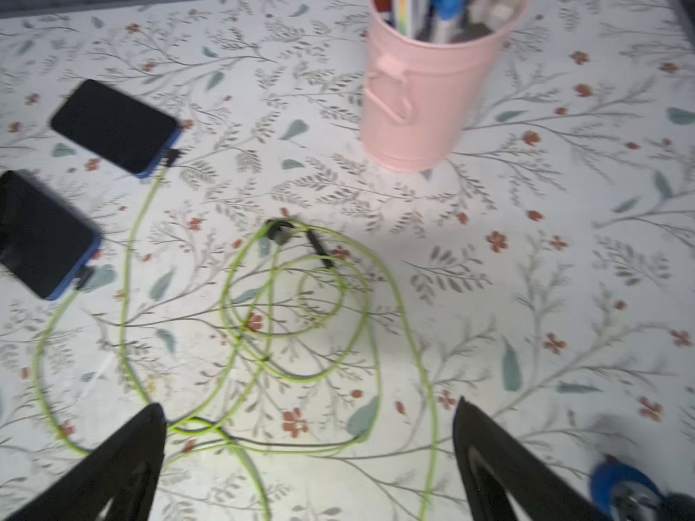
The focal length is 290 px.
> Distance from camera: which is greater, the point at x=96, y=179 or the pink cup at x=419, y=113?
The point at x=96, y=179 is further away.
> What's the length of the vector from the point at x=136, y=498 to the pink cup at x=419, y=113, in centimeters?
They're about 23 centimeters apart.
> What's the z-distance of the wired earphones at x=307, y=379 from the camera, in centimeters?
Roughly 22 centimeters.
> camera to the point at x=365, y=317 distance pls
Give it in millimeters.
Close to 233 millimeters.
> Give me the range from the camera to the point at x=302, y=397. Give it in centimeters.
It's about 21 centimeters away.
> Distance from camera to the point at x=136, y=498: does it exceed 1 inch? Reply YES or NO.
YES
